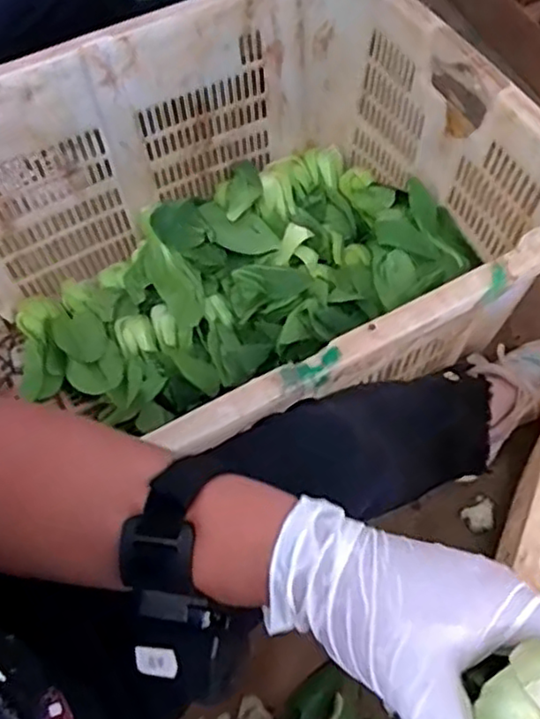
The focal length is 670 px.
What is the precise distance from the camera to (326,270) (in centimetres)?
88.5

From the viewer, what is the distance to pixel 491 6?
1166mm

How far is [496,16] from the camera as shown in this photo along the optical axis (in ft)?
3.815

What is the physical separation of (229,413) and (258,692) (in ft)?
1.285

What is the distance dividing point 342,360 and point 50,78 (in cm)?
46.4

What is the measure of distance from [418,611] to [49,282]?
31.46 inches

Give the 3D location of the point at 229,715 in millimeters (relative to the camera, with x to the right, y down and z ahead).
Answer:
(-41, 375, 729)

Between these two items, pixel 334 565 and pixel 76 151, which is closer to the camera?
pixel 334 565

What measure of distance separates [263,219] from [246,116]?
0.459 feet

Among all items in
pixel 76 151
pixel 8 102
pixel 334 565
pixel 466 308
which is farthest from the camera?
pixel 76 151

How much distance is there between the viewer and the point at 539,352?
836 millimetres

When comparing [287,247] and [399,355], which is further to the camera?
[287,247]

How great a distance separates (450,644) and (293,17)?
2.482 feet

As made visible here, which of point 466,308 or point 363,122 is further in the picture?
point 363,122

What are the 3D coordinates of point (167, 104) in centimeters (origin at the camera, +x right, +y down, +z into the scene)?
(-12.6, -31.8, 82.0)

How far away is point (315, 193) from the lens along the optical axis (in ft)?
3.097

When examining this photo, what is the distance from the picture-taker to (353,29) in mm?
840

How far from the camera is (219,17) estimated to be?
2.491ft

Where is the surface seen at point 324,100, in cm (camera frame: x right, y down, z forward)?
(7.7, -36.3, 91.5)

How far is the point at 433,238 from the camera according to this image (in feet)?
2.696

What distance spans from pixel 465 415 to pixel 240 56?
0.510m

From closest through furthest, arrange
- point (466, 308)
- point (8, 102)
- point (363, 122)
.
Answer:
point (466, 308) → point (8, 102) → point (363, 122)

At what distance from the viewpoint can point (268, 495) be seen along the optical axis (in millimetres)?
298
